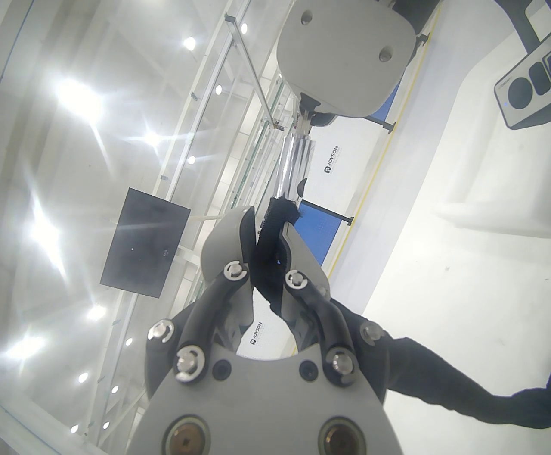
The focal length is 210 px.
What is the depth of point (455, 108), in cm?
45.7
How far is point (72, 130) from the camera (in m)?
2.984
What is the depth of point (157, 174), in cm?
418.6
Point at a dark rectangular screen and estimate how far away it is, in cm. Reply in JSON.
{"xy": [144, 243], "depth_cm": 306.3}
